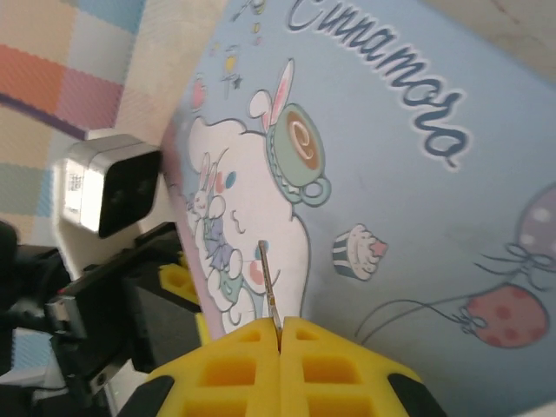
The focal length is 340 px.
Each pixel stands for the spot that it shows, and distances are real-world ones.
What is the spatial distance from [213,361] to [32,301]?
18.6cm

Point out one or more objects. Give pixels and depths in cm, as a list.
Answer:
- thin key (269, 287): 10.9 cm

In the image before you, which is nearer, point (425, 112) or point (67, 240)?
point (425, 112)

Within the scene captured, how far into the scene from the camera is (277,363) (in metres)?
0.07

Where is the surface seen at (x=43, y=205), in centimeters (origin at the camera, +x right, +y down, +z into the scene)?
(-40.9, -0.8, 60.1)

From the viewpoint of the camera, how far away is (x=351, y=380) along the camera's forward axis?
6.9cm

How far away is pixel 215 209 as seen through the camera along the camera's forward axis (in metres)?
0.14

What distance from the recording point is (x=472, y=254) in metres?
0.07

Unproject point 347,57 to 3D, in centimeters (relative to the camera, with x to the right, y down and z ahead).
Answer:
(2.1, -4.4, 9.7)

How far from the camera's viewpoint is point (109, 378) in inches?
7.16

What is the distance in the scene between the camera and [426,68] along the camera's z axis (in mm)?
80

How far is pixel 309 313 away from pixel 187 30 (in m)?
0.37

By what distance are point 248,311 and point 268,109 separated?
0.07 metres

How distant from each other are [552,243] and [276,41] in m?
0.10

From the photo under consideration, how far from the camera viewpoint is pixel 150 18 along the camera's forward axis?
479 mm

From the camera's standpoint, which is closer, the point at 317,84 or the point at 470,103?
the point at 470,103

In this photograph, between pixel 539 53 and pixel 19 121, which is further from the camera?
pixel 19 121

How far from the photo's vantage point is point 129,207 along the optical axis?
17.9cm
